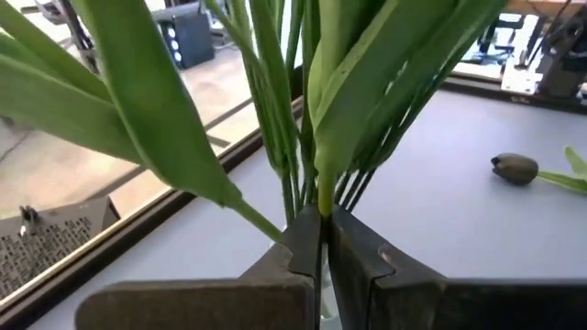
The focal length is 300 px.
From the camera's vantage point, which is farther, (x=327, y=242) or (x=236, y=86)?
(x=236, y=86)

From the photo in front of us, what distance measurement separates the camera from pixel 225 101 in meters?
2.419

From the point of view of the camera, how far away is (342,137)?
0.289 feet

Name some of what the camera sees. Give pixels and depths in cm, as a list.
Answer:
- pink tulip stem (323, 198): 9.8 cm

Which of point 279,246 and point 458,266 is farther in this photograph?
point 458,266

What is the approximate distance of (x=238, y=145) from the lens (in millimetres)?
414

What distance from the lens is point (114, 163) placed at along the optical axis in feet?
5.822

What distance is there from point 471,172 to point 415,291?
391 mm

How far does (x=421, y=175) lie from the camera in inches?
14.66

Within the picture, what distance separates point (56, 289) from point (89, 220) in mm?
526

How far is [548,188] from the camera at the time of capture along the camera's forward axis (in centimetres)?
34.7

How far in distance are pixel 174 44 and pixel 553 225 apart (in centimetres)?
327.6

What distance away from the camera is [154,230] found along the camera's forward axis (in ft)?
1.017

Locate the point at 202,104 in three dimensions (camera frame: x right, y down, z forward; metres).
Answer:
(-0.756, -0.506, 2.379)

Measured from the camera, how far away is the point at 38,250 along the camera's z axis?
2.069 ft

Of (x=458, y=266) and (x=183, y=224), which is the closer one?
(x=458, y=266)

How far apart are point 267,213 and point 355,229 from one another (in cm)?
25.1

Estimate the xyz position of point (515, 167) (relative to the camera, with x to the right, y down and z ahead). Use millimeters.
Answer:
(254, -1, 342)
